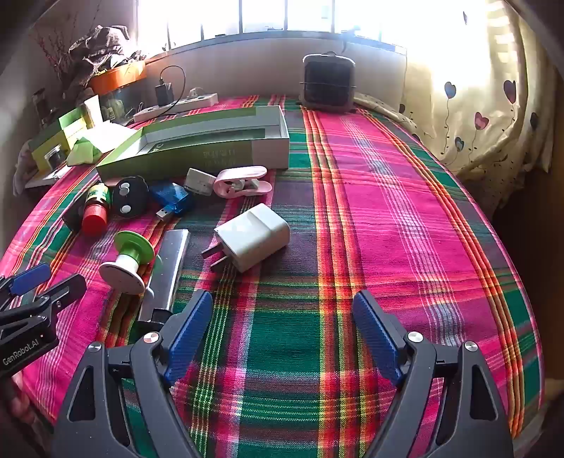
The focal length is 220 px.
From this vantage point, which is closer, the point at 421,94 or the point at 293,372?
the point at 293,372

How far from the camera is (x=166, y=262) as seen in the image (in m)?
0.13

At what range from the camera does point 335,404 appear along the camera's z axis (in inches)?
3.14

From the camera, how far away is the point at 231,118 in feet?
0.99

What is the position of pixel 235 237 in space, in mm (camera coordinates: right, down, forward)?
(-27, 1, 130)

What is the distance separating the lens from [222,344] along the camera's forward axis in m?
0.10

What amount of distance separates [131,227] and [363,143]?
313mm

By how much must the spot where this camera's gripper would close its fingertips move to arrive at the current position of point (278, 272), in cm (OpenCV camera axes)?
(-0.2, -1.4, 0.7)

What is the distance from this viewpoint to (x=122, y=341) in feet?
0.32

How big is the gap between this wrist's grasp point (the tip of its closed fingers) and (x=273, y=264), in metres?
0.02

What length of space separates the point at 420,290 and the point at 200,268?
0.15 m

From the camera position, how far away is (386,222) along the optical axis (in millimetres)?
167

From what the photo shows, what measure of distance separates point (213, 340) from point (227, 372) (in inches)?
0.78

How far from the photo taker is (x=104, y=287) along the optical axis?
122 millimetres

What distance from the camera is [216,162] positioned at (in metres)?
0.21

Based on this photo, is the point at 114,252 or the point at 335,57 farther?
the point at 335,57

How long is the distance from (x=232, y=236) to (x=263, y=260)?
0.03 meters

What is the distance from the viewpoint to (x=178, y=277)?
128 millimetres

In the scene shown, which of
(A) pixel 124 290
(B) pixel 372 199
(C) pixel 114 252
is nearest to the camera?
(A) pixel 124 290

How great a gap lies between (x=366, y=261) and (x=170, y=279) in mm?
129

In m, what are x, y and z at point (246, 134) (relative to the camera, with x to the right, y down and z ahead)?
(-0.051, -0.151, 0.293)

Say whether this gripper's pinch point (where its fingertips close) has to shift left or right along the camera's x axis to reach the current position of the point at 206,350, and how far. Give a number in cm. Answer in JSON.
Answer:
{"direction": "left", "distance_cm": 4.1}

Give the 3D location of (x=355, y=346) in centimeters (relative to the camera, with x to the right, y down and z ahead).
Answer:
(4.0, 5.9, 10.1)

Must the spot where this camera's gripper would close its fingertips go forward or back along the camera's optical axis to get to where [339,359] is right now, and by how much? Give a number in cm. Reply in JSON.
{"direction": "back", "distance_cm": 3.2}

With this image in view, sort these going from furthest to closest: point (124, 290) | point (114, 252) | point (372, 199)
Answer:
point (372, 199) → point (114, 252) → point (124, 290)

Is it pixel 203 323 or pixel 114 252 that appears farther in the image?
pixel 114 252

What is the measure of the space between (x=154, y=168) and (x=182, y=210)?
0.08 metres
